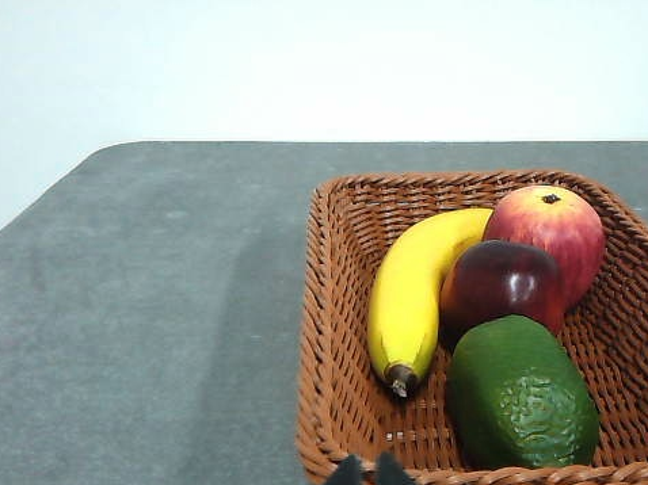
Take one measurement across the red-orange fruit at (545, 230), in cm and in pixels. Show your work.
Physical size: about 6.9 cm
Edge pixels: (511, 192), (591, 282)
Size in the image = sqrt((591 - 511)^2 + (282 - 192)^2) = 120 px
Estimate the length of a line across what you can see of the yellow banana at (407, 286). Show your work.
Physical size: about 3.8 cm
Edge pixels: (377, 274), (438, 300)
Size in the image = sqrt((438 - 377)^2 + (300 - 274)^2) = 66 px
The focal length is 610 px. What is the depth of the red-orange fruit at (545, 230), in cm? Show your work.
Depth = focal length * physical size / size in the image = 610 * 6.9 / 120 = 35.1 cm
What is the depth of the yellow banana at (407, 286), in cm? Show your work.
Depth = focal length * physical size / size in the image = 610 * 3.8 / 66 = 35.1 cm
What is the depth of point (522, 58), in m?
0.676
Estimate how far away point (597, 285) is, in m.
0.370
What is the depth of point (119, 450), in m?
0.291
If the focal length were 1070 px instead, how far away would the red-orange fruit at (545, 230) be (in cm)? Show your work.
Depth = focal length * physical size / size in the image = 1070 * 6.9 / 120 = 61.5 cm
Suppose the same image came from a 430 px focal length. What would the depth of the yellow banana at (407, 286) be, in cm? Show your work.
Depth = focal length * physical size / size in the image = 430 * 3.8 / 66 = 24.8 cm
